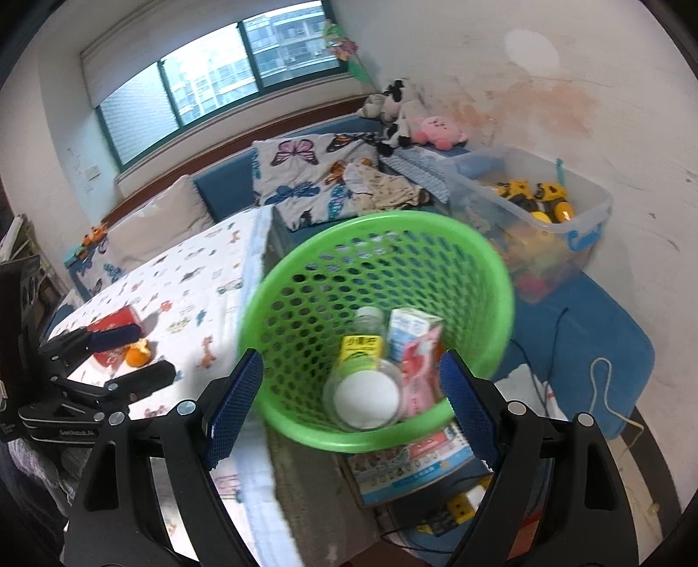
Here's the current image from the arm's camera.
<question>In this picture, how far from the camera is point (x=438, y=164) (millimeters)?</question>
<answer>679 mm</answer>
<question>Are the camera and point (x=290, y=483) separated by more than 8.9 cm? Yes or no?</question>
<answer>yes</answer>
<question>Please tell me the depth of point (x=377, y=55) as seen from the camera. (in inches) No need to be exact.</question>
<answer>45 in</answer>
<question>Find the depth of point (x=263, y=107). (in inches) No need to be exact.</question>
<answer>61 in</answer>
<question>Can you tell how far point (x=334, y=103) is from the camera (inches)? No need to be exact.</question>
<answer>56 in</answer>
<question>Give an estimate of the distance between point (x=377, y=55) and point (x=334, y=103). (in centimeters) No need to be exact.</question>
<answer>42 cm</answer>
